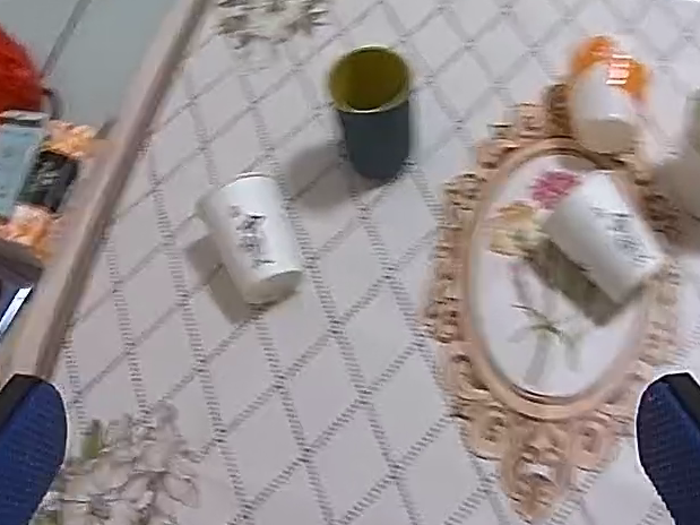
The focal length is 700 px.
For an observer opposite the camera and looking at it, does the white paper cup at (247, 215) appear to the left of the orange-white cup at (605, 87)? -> No
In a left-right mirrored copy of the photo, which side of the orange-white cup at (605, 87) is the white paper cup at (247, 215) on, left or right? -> Right
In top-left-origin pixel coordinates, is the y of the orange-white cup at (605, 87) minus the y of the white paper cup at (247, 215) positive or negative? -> Negative
